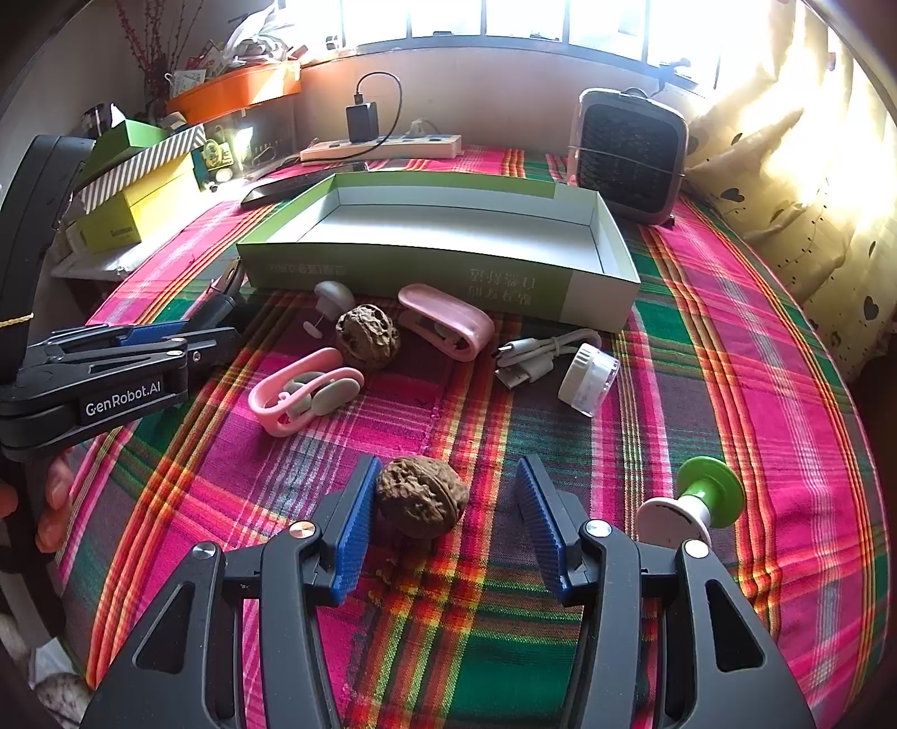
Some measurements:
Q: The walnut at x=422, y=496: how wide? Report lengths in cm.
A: 2.9 centimeters
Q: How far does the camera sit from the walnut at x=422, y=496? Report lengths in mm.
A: 100 millimeters
